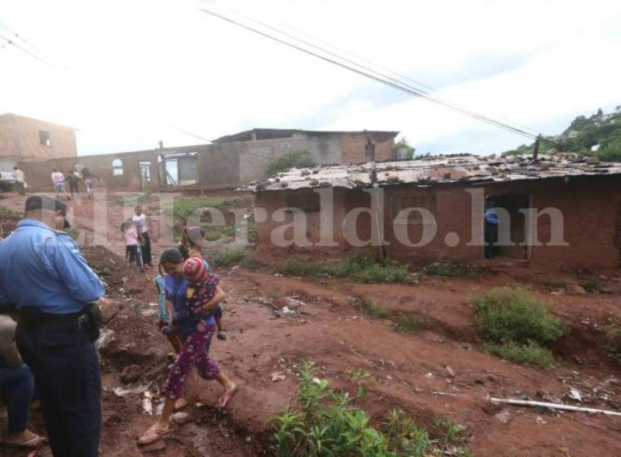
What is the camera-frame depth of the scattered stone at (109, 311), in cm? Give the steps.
Edges: (107, 298), (107, 321)
Real span across the view ~ 29.4 cm
Apparent span = 321 - 298 = 23 px
Focal length ~ 360 px
Distance from the camera = focal length * real span / apparent span = 360 * 29.4 / 23 = 460.2 cm
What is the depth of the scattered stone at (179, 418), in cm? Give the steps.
Edges: (170, 417), (189, 417)
Real span across the view ~ 16.7 cm
Apparent span = 189 - 170 = 19 px
Distance from the camera = focal length * real span / apparent span = 360 * 16.7 / 19 = 316.4 cm
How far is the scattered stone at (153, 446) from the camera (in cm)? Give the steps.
Edges: (141, 450), (165, 442)
Real span across the view ~ 19.6 cm
Apparent span = sqrt((165 - 141)**2 + (450 - 442)**2) = 25 px
Distance from the camera = focal length * real span / apparent span = 360 * 19.6 / 25 = 282.2 cm
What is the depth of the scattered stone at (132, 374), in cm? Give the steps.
Edges: (119, 375), (142, 375)
Real span across the view ~ 24.6 cm
Apparent span = 142 - 119 = 23 px
Distance from the camera = focal length * real span / apparent span = 360 * 24.6 / 23 = 385.0 cm
